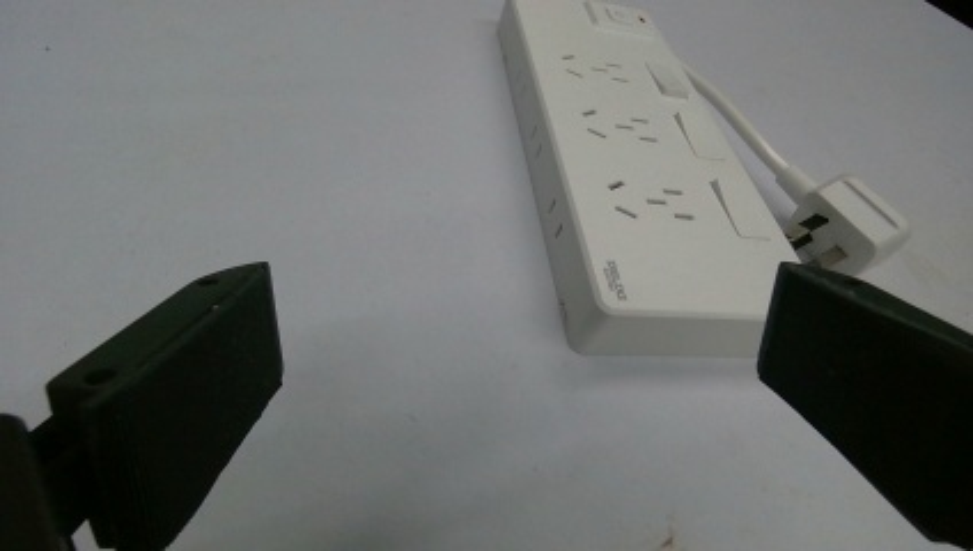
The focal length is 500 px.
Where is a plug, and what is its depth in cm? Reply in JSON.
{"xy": [845, 230], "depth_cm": 19.6}
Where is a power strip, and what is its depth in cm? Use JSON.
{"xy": [664, 237], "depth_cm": 17.2}
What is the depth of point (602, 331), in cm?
15.4
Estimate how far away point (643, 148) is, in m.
0.202
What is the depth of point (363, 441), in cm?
13.4
